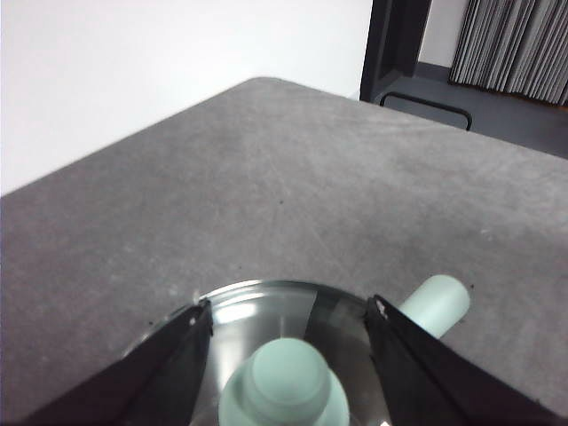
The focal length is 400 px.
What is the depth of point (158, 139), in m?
0.634
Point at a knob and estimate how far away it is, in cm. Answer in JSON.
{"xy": [284, 386], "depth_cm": 14.1}
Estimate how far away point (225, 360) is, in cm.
21.9
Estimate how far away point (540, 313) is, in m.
0.410
